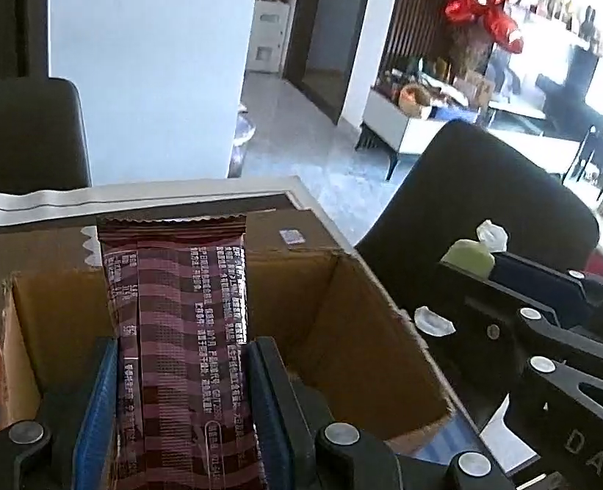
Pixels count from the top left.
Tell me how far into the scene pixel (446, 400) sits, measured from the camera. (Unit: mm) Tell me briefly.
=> Its depth is about 241 mm.
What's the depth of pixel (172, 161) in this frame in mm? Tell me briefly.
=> 1432 mm, roughly.
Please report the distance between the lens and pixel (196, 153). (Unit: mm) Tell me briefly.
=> It's roughly 1452 mm from the lens.
